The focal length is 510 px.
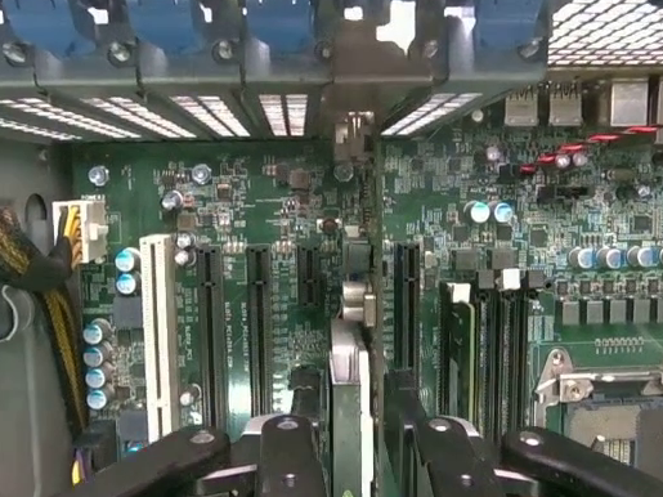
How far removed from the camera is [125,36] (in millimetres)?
94

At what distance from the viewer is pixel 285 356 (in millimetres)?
215

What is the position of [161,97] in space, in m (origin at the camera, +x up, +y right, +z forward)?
(0.034, -0.039, 0.113)

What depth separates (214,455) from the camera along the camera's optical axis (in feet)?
0.309

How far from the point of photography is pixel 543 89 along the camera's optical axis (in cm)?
19.7

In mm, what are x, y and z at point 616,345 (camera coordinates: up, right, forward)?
(-42, 125, 224)

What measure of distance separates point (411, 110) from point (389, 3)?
1.73 inches

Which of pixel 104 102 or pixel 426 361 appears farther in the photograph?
pixel 426 361

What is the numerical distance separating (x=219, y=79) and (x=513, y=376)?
179mm

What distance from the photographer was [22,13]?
0.274 feet

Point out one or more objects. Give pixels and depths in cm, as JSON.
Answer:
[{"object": "green motherboard", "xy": [528, 192], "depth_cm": 21.5}]

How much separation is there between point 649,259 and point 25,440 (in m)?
0.253

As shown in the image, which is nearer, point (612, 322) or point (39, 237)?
point (39, 237)

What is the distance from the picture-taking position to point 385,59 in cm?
10.2

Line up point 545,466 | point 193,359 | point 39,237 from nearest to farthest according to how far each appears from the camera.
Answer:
point 545,466, point 39,237, point 193,359

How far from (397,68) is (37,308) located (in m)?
0.159

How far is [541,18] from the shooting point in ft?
0.302

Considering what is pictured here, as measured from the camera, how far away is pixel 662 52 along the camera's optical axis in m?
0.155
